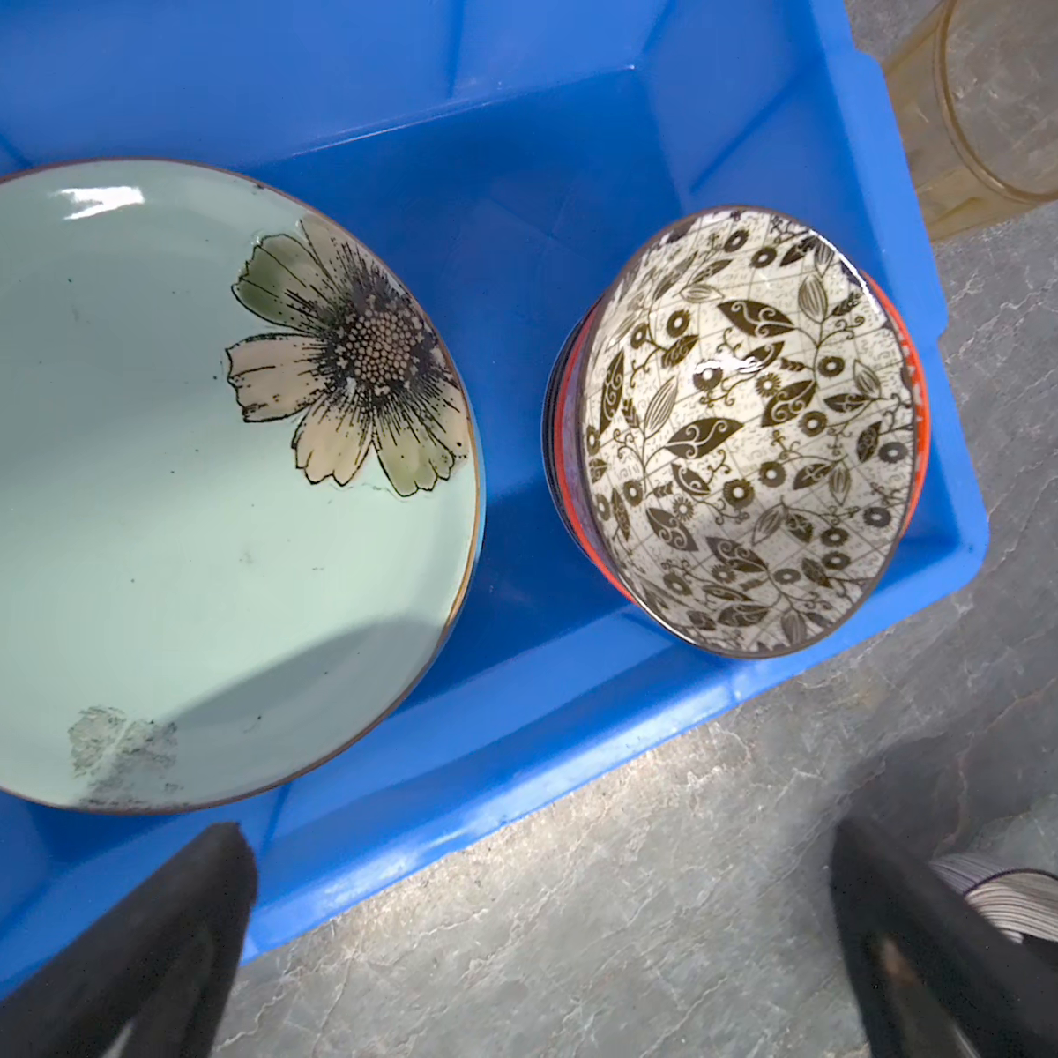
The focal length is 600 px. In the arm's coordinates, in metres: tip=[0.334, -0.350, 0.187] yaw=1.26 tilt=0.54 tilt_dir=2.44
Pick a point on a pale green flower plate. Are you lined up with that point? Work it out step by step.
Pale green flower plate: pixel (139, 472)
Going straight down, the gripper lands at: (435, 658)
Offset right in the picture ≈ -0.103 m
Offset up in the picture ≈ 0.070 m
Picture right, in the arm's axes = (cos(yaw), sin(yaw)) = (cos(1.26), sin(1.26)) = (0.306, 0.952)
Picture up, in the arm's axes = (-sin(yaw), cos(yaw)) = (-0.952, 0.306)
Move = offset right × picture right + offset up × picture up = -0.103 × (0.306, 0.952) + 0.070 × (-0.952, 0.306) = (-0.098, -0.077) m
New position = tip + move = (0.334, -0.350) + (-0.098, -0.077) = (0.236, -0.427) m
Length of the move = √((-0.098)² + (-0.077)²) = 0.125 m
Lined up (within 0.02 m)? 0.125 ≥ 0.02, so no
